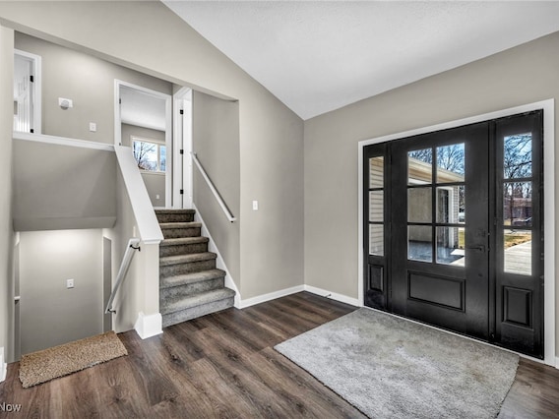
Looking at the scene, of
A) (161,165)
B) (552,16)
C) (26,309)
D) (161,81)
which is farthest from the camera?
(161,165)

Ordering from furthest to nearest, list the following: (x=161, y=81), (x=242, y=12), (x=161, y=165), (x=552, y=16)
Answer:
(x=161, y=165)
(x=161, y=81)
(x=242, y=12)
(x=552, y=16)

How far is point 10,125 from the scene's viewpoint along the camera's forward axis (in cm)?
243

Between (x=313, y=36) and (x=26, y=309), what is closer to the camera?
(x=313, y=36)

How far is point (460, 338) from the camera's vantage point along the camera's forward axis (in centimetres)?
258

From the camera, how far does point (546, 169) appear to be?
2152 millimetres

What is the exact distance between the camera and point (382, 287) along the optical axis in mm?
3253

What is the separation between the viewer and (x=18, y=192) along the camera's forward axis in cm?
307

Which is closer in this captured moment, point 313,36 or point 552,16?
point 552,16

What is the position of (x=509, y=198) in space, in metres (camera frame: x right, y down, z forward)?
(1.92, -0.09, 2.34)

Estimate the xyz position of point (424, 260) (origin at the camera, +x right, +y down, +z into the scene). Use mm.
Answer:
(1490, 521, 2888)

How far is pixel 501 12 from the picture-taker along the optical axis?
6.82 ft

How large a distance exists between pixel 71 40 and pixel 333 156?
113 inches

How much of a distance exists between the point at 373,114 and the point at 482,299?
2203mm

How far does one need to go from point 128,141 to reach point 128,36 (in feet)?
17.0

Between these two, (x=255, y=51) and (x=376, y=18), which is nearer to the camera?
(x=376, y=18)

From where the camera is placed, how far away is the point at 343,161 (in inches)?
143

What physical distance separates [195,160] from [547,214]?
4168mm

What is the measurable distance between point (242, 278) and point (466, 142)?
2.76 meters

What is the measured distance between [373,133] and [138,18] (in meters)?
2.65

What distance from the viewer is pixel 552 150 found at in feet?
7.01

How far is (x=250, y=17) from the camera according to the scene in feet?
8.86

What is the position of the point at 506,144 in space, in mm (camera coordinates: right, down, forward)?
(1905, -549, 2358)
